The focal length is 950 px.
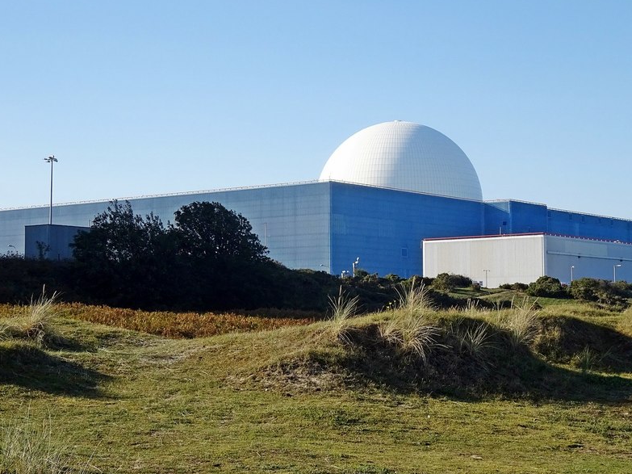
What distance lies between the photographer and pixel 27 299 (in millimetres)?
27392

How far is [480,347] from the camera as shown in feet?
54.8

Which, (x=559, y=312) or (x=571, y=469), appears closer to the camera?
(x=571, y=469)

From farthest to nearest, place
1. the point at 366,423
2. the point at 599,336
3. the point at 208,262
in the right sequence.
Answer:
the point at 208,262, the point at 599,336, the point at 366,423

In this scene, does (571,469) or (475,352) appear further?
(475,352)

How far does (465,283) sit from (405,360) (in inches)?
1782

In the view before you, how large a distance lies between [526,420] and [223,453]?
17.2 feet

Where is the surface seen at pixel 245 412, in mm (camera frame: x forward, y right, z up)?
(12671, -932, -2329)

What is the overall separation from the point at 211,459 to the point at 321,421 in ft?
9.36

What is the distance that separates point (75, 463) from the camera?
8866 mm

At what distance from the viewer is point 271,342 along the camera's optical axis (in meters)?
16.4

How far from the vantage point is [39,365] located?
14.8 meters

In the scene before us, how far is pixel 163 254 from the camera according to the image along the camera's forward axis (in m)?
31.6

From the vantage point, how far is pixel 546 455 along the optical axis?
1111cm

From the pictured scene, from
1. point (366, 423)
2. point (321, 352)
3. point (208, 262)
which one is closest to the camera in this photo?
point (366, 423)

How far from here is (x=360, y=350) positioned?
614 inches

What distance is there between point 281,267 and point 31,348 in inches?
1179

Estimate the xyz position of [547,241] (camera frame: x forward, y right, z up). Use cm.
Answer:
(7634, 1875, -33)

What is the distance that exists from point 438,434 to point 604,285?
46593mm

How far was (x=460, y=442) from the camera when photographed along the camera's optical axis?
1166 centimetres

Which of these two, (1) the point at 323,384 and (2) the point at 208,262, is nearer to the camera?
(1) the point at 323,384

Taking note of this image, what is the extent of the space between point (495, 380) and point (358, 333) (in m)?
2.42

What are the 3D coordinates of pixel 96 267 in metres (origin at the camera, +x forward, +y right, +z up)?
(30.81, -7.07, -0.99)
